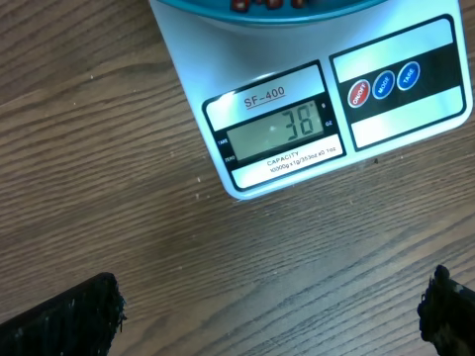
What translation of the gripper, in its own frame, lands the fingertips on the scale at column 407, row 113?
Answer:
right: 74 mm, up: 25 mm and forward: 110 mm
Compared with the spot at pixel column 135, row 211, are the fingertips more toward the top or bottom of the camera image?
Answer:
bottom
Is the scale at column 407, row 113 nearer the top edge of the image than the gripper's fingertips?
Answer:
yes
